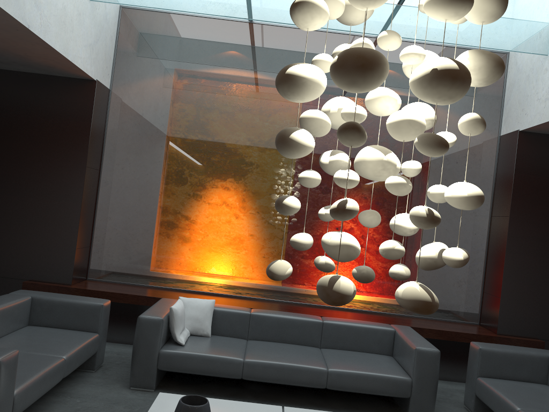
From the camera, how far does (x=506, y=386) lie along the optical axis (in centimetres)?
429

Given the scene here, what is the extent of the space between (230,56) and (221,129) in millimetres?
936

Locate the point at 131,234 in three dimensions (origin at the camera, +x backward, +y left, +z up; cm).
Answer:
(-599, 180, -35)

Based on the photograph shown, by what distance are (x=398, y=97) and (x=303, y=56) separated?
4.74 meters

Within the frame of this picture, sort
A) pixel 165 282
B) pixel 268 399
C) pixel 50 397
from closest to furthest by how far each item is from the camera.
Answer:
pixel 50 397 < pixel 268 399 < pixel 165 282

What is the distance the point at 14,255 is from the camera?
5.49 metres

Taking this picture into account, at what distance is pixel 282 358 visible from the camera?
4343 mm

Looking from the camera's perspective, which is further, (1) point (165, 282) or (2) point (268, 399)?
(1) point (165, 282)

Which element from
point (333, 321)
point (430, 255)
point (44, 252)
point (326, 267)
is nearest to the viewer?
point (430, 255)

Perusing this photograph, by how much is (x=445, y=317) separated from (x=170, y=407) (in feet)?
12.5

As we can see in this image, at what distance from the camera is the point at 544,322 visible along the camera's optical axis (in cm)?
555

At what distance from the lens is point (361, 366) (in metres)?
4.38

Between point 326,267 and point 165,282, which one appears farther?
point 165,282

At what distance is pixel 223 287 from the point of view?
236 inches

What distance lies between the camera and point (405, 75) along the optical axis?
6061mm

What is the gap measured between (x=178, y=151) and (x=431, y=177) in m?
3.24

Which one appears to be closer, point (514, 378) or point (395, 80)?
point (514, 378)

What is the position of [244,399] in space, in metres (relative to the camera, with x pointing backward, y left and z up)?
(-4.30, 0.27, -1.75)

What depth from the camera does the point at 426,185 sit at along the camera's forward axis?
6041mm

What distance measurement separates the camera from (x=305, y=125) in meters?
1.58

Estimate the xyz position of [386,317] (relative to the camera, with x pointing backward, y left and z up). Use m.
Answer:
(-5.82, -1.38, -1.36)

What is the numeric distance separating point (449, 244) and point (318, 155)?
6.55 feet

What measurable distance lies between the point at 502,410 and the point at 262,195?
11.3 ft
